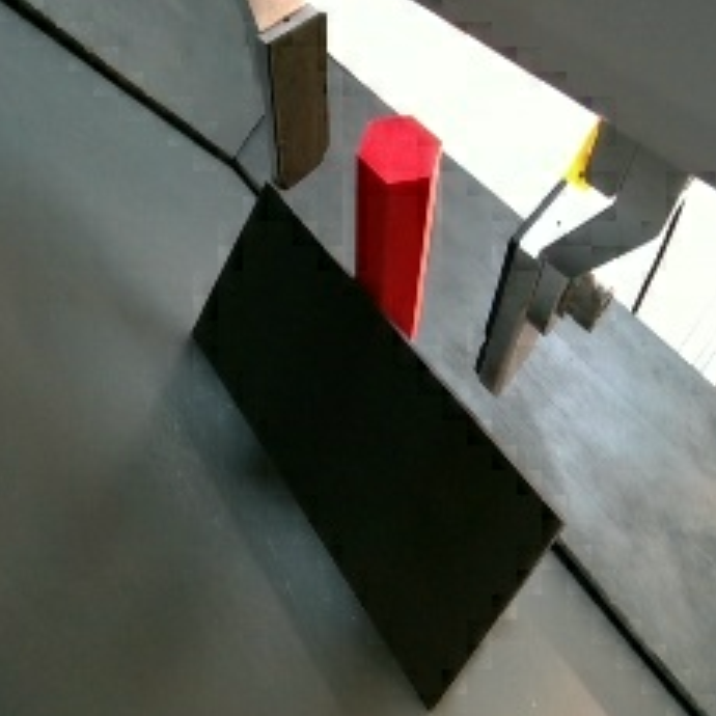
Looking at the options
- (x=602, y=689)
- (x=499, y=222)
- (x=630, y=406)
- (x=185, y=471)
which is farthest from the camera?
(x=499, y=222)

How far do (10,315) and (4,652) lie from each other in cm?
6.8

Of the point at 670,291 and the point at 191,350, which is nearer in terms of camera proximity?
the point at 191,350

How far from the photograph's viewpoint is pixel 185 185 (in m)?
0.315

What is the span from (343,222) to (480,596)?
37.3 cm

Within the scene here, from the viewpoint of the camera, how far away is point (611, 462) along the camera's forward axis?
1.164 feet

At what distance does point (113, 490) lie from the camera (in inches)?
3.87

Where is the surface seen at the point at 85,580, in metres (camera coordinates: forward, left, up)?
(0.080, 0.045, -0.028)

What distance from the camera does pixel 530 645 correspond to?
0.190 meters

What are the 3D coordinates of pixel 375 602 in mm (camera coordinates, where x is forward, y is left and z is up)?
(130, -5, -49)

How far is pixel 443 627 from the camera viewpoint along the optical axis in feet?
0.398

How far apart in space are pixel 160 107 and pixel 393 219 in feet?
1.197

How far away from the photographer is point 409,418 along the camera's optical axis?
0.131 metres

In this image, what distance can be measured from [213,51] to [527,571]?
18.59 inches

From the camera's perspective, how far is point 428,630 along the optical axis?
0.123 m

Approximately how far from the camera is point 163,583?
9.1 cm

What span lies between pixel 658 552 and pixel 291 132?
0.319 m

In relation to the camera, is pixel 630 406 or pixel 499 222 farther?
pixel 499 222

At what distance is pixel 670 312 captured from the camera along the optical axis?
1.585 feet

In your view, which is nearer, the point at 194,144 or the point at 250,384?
the point at 250,384

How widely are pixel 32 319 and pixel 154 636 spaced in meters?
0.070

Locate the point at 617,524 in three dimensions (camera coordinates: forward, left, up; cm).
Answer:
(33.2, -17.8, -8.5)

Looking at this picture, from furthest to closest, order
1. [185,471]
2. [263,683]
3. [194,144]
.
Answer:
[194,144] > [185,471] > [263,683]
